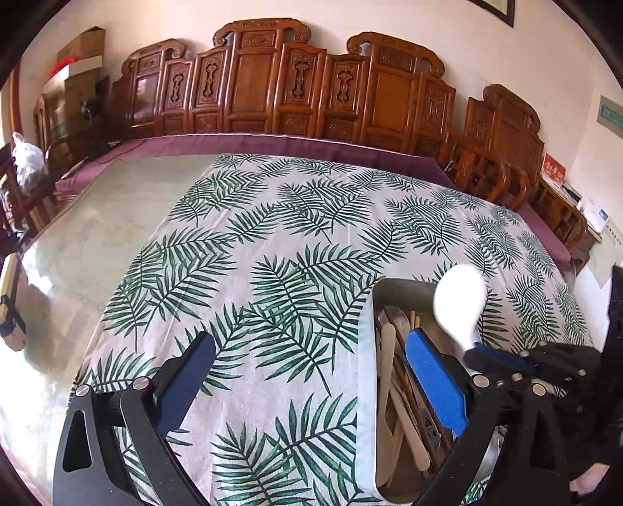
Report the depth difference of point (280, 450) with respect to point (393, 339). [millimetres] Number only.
-52

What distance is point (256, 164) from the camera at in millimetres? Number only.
513

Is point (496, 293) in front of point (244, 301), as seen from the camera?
no

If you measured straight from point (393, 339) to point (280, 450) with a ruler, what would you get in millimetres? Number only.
145

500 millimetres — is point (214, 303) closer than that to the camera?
yes

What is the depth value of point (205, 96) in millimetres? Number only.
962

